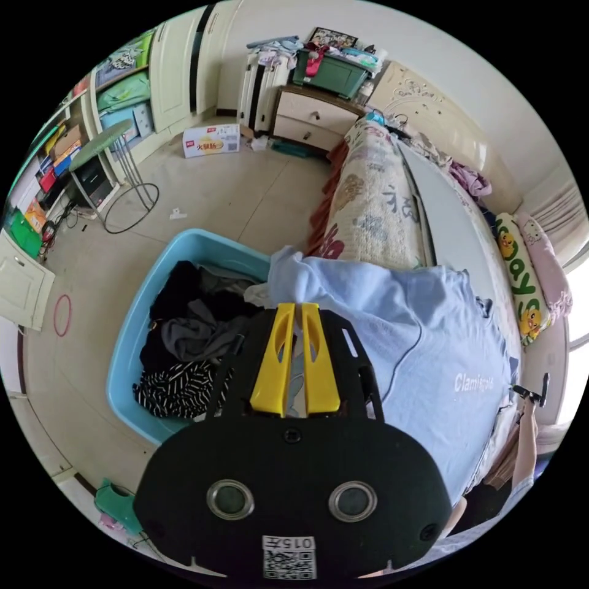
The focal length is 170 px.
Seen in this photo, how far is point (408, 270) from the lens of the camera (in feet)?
0.836

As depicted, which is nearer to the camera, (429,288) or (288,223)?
(429,288)

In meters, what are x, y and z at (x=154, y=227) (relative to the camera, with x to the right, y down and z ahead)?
(-0.731, -0.376, 0.662)

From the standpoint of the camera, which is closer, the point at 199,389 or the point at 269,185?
the point at 199,389

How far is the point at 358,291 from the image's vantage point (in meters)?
0.225

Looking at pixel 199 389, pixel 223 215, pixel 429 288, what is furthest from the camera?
pixel 223 215

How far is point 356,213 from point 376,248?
0.102 m

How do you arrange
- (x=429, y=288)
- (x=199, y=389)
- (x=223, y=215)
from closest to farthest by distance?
(x=429, y=288) → (x=199, y=389) → (x=223, y=215)

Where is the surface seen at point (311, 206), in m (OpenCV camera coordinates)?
(0.094, -0.542, 0.910)

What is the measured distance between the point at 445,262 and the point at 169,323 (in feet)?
2.253

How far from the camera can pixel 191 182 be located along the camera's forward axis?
2.568ft

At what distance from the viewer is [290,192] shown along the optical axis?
908 millimetres

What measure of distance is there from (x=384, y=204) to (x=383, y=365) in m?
0.359

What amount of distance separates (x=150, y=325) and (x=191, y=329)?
135mm

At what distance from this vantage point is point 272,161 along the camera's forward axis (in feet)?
3.144

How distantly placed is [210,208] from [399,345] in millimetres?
974

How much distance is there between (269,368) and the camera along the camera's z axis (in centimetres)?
7.5

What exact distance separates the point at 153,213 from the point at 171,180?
295 mm

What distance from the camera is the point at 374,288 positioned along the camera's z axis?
0.787ft

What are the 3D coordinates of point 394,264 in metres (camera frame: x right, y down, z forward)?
(0.178, -0.065, 0.278)

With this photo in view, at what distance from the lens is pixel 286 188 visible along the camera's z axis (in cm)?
90.9

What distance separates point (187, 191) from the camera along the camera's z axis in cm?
76.0

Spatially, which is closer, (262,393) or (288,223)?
(262,393)
